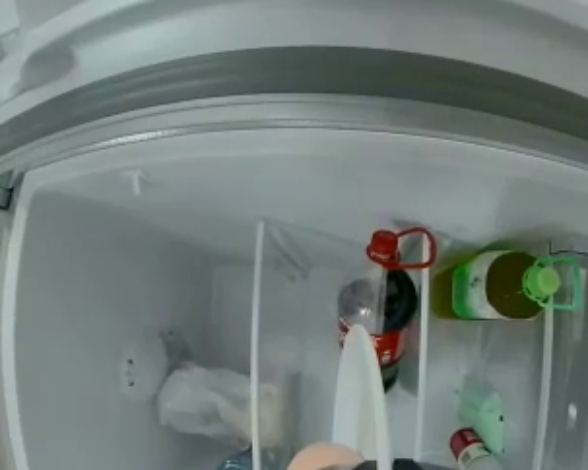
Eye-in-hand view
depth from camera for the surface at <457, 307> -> approx. 367 millimetres
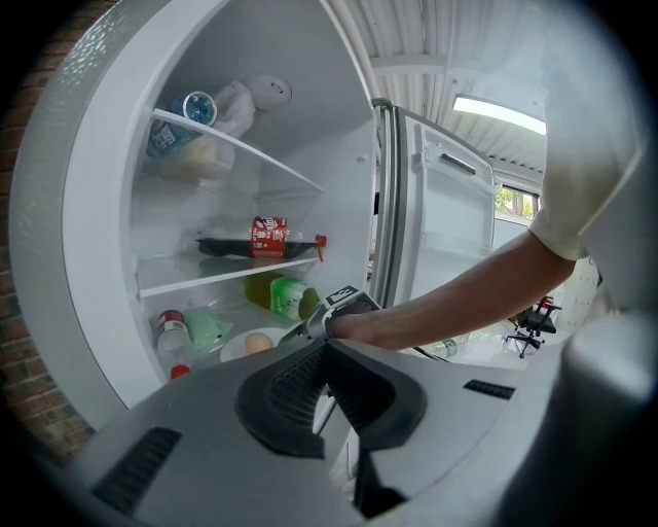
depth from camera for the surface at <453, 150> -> approx. 337 millimetres
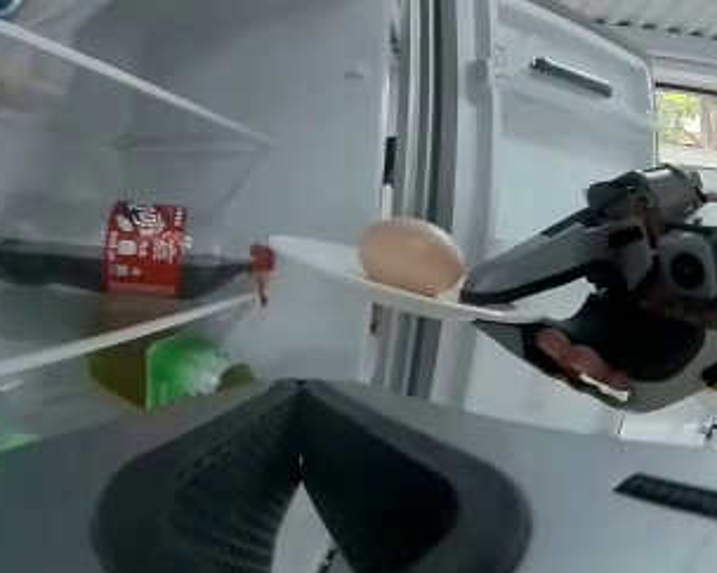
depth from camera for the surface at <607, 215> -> approx. 202 millimetres
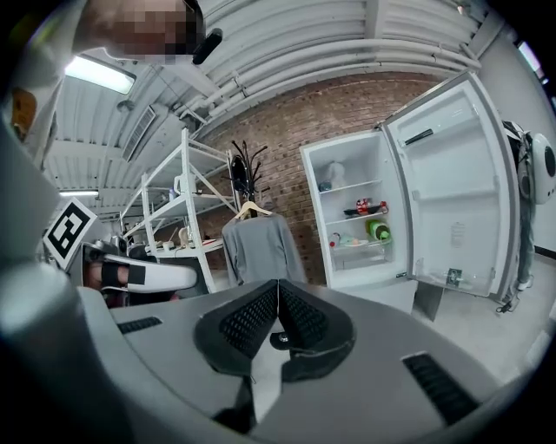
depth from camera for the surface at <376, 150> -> approx. 622 millimetres
